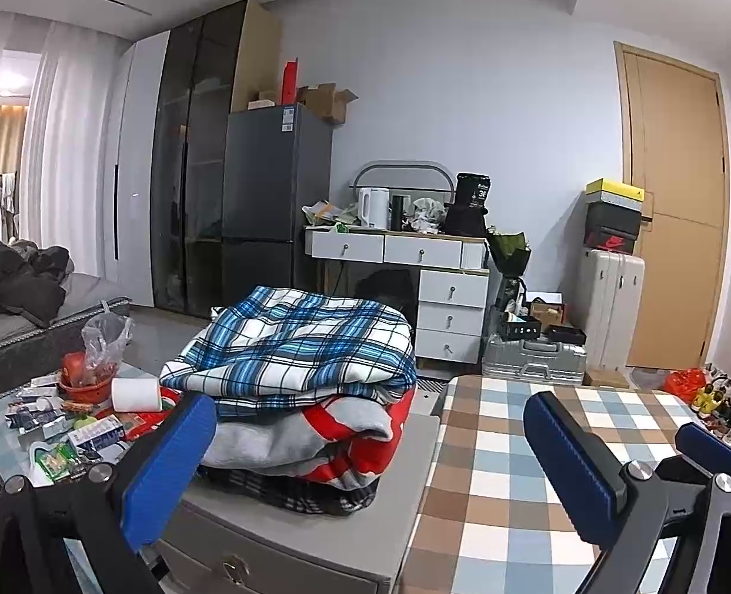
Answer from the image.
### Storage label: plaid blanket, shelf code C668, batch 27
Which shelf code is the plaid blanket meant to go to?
The plaid blanket should go to shelf code C668.

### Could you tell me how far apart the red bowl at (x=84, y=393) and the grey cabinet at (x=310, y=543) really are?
2.1 feet

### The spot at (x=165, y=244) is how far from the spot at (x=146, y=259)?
0.7 feet

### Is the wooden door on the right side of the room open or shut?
Shut

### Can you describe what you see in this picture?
A lived-in room with a checked bed, a pile of fabric on a grey drawer unit, a cluttered table, a dark fridge, a white desk and suitcases, with two grippers in the foreground.

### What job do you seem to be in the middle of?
Probably folding or stacking blankets or clothes

